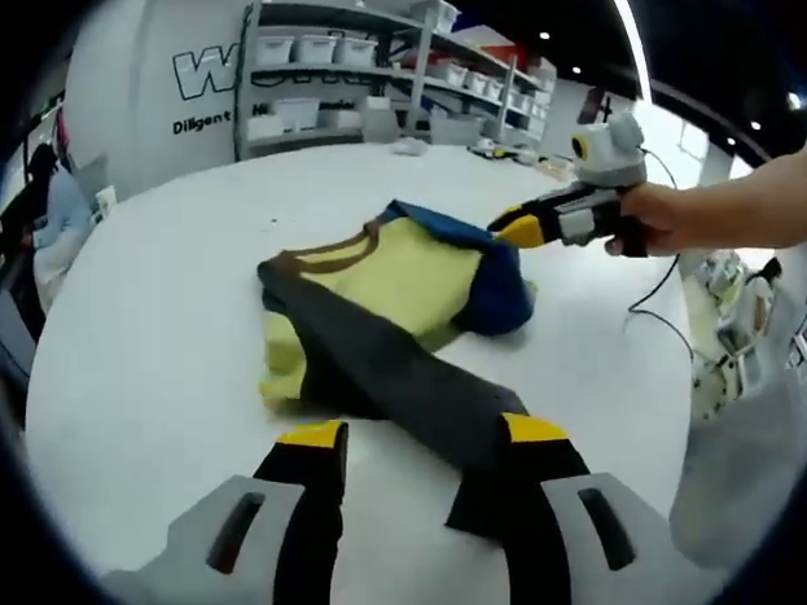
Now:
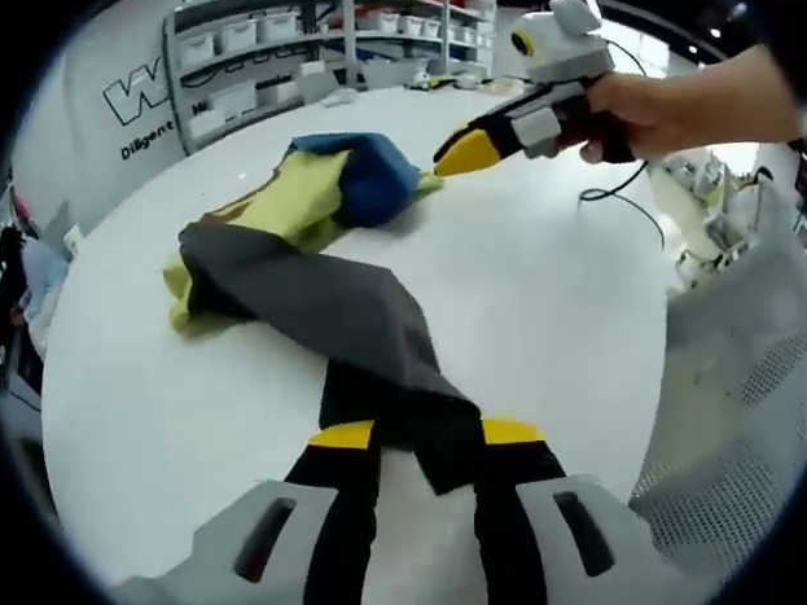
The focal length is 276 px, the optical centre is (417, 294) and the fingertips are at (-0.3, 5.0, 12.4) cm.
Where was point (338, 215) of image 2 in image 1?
[458, 317]
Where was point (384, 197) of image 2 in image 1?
[510, 313]
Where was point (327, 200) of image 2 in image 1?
[456, 300]
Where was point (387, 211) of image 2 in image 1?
[508, 326]
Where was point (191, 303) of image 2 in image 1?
[303, 391]
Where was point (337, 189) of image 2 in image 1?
[467, 292]
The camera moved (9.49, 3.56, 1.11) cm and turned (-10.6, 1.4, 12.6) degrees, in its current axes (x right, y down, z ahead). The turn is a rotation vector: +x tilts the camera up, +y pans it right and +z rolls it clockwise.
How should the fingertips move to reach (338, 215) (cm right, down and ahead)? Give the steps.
Same point in image 1: (458, 317)
Lens distortion: small
Without the rotation = (458, 317) rotated by (10.6, -1.4, -12.6) degrees = (450, 257)
Parallax in x = 450 - 338 = 112 px
Pixels from centre = 450 - 417 = 33 px
Depth = (focal length * move right - pixels from centre * move ahead) / parallax = (276 * 9.49 - 33 * 1.11) / 112 = (2619.24 - 36.63) / 112 = 2582.61 / 112 = 23.1 cm
Right of the camera: about -6.9 cm
Down from the camera: about -7.0 cm
From the fingertips = (right, down, depth) - fingertips = (-6.9, -7.0, 23.1) - (-0.3, 5.0, 12.4) = (-6.6, -12.0, 10.7) cm
Between the fingers? no
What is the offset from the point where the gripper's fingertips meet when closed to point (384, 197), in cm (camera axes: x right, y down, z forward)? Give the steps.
Same point in image 1: (510, 313)
Lens distortion: small
Without the rotation = (510, 313) rotated by (10.6, -1.4, -12.6) degrees = (500, 242)
Parallax in x = 500 - 384 = 116 px
Pixels from centre = 500 - 417 = 83 px
Depth = (focal length * move right - pixels from centre * move ahead) / parallax = (276 * 9.49 - 83 * 1.11) / 116 = (2619.24 - 92.13) / 116 = 2527.11 / 116 = 21.8 cm
Right of the camera: about -2.7 cm
Down from the camera: about -8.1 cm
From the fingertips = (right, down, depth) - fingertips = (-2.7, -8.1, 21.8) - (-0.3, 5.0, 12.4) = (-2.4, -13.1, 9.4) cm
Between the fingers? no
